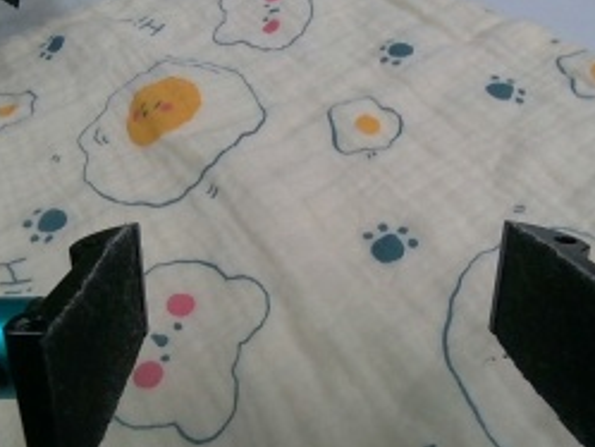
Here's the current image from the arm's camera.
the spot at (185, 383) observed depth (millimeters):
138
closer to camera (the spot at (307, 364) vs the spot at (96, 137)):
spot at (307, 364)
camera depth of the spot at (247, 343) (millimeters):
145
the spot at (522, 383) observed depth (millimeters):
132
